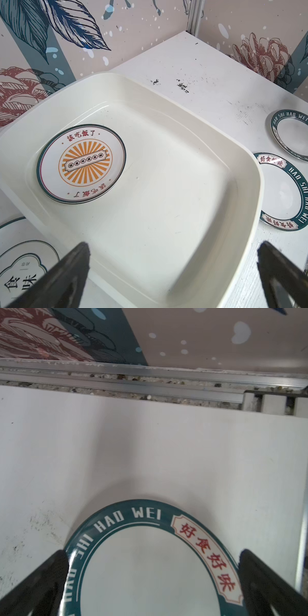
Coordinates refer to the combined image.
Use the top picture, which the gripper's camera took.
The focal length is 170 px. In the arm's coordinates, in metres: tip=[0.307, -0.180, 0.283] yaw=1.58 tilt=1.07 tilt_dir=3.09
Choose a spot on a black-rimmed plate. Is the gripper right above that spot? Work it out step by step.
Black-rimmed plate: at (7, 272)
Spot straight below the gripper: (157, 268)
Gap right in the image ≈ -0.248 m
Gap up in the image ≈ -0.002 m
Image right, in the arm's axes = (cos(yaw), sin(yaw)) = (cos(1.58), sin(1.58)) = (-0.009, 1.000)
Image up, in the arm's axes = (-sin(yaw), cos(yaw)) = (-1.000, -0.009)
Move = gap right × image right + gap up × image up = -0.248 × (-0.009, 1.000) + (-0.002) × (-1.000, -0.009) = (0.004, -0.248) m
New position = tip + move = (0.307, -0.180) + (0.004, -0.248) = (0.311, -0.428) m
Distance to move = √(0.004² + (-0.248)²) = 0.248 m
Lined up (within 0.02 m)? 0.248 ≥ 0.02, so no
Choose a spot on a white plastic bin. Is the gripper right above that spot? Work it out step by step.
White plastic bin: at (168, 213)
Spot straight below the gripper: (157, 268)
Gap right in the image ≈ 0.019 m
Gap up in the image ≈ 0.093 m
Image right, in the arm's axes = (cos(yaw), sin(yaw)) = (cos(1.58), sin(1.58)) = (-0.009, 1.000)
Image up, in the arm's axes = (-sin(yaw), cos(yaw)) = (-1.000, -0.009)
Move = gap right × image right + gap up × image up = 0.019 × (-0.009, 1.000) + 0.093 × (-1.000, -0.009) = (-0.093, 0.018) m
New position = tip + move = (0.307, -0.180) + (-0.093, 0.018) = (0.214, -0.162) m
Distance to move = √((-0.093)² + 0.018²) = 0.095 m
Lined up (within 0.02 m)? 0.095 ≥ 0.02, so no
